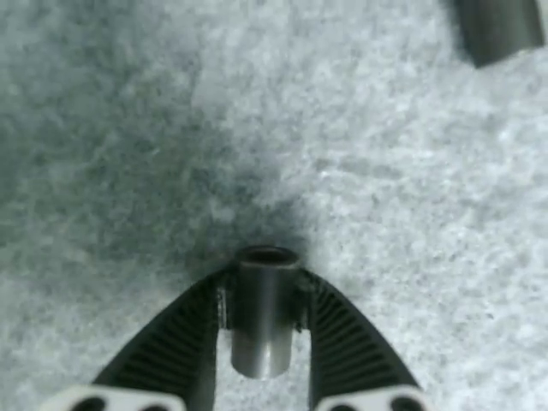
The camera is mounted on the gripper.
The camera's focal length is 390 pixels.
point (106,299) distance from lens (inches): 4.5
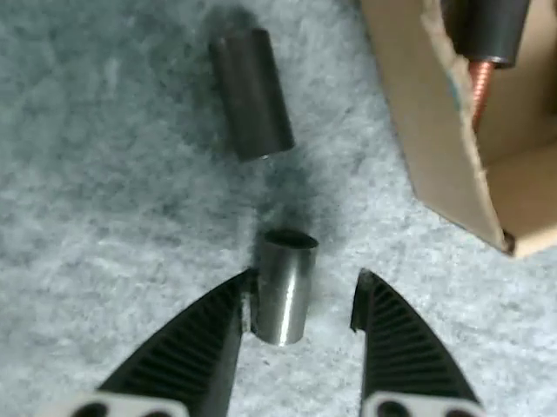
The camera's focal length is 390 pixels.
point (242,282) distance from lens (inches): 4.6
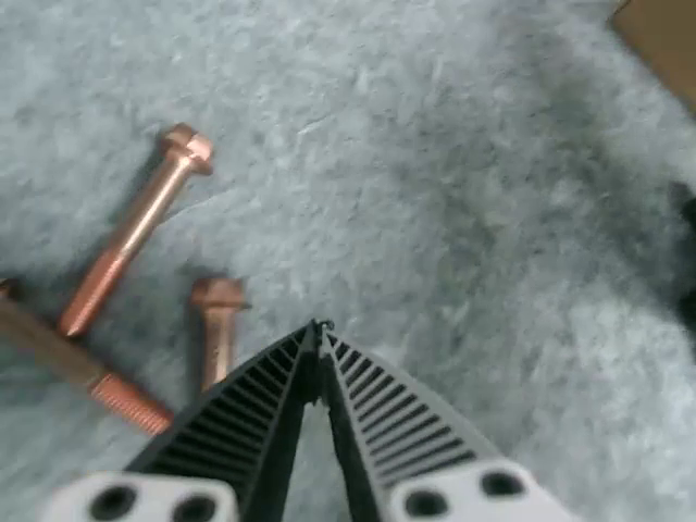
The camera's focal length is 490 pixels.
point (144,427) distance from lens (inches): 5.9
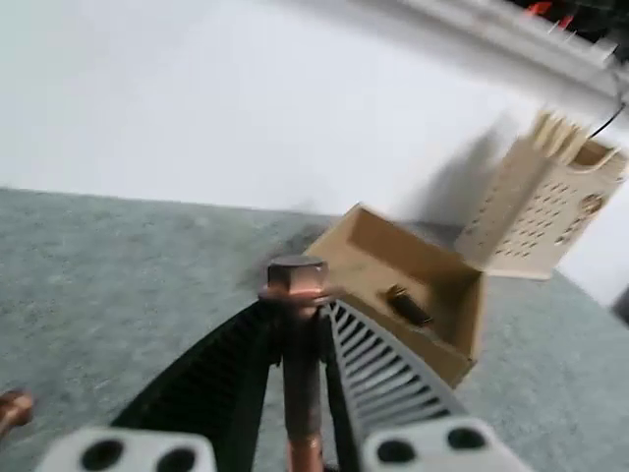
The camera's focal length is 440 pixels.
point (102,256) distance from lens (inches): 13.7
